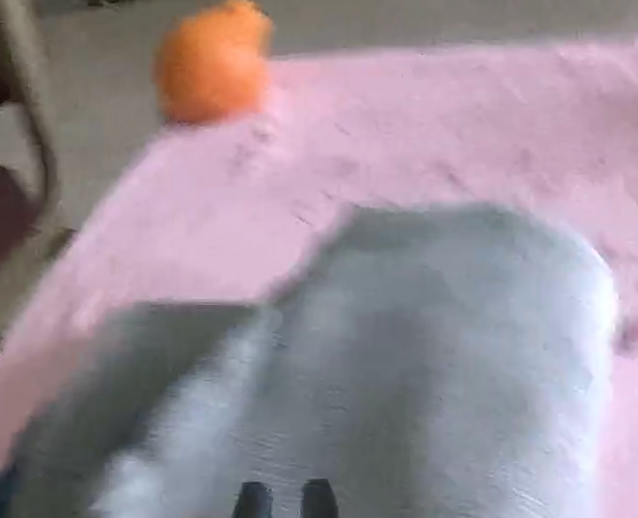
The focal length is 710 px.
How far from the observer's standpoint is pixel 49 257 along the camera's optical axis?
1.744ft

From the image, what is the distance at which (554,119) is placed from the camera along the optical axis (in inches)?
19.83

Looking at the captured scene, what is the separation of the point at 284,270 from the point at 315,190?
0.081 m

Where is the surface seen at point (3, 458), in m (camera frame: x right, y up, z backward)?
(-0.176, -0.109, -0.363)

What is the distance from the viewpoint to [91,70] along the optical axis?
197.5 cm

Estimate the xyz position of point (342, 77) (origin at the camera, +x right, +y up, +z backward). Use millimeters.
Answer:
(21, 159, -621)

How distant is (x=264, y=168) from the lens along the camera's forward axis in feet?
1.753

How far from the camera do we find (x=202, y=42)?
56.0 cm

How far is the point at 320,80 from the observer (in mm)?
626

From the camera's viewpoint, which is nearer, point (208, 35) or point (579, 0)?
point (208, 35)

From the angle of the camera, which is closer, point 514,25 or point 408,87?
point 408,87

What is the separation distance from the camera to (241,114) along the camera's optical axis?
0.599 metres

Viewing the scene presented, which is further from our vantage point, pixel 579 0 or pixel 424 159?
pixel 579 0

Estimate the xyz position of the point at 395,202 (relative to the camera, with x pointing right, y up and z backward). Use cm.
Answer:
(4.9, 3.7, -46.5)

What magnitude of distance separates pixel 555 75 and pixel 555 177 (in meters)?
0.144

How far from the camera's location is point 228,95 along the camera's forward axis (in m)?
0.575

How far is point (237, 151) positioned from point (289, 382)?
1.137ft

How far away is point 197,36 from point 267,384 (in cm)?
39.5

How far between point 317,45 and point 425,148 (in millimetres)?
1257

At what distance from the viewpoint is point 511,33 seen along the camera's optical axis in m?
1.536

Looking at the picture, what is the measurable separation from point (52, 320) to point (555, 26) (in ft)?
4.611
